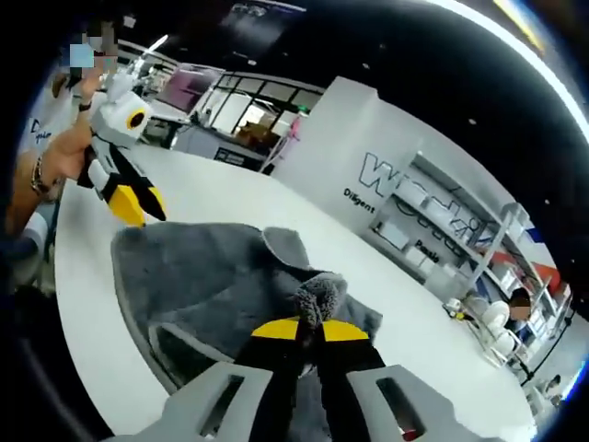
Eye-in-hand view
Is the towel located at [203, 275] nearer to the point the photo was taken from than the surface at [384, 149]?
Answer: yes
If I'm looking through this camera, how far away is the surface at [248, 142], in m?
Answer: roughly 2.795 metres
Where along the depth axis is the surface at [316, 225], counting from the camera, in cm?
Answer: roughly 80.5 centimetres
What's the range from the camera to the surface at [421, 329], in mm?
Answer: roughly 431 millimetres
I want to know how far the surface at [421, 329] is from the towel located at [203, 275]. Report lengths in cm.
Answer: roughly 55.7 centimetres
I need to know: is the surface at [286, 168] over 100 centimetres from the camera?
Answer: yes
